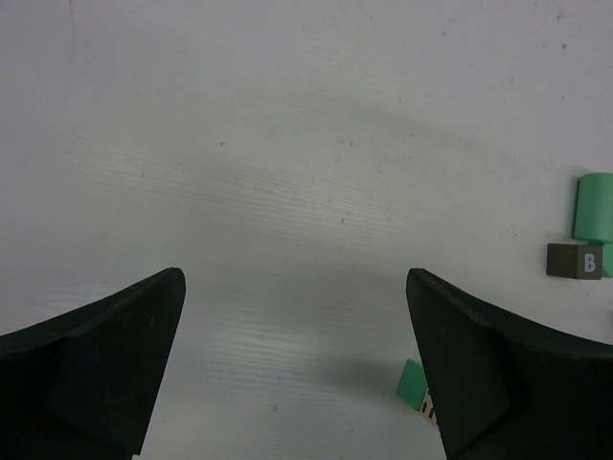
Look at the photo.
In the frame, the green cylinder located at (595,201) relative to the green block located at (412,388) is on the right.
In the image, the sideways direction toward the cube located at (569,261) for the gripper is right.
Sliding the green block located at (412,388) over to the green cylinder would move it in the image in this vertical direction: up.
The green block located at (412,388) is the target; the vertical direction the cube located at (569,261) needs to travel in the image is down.
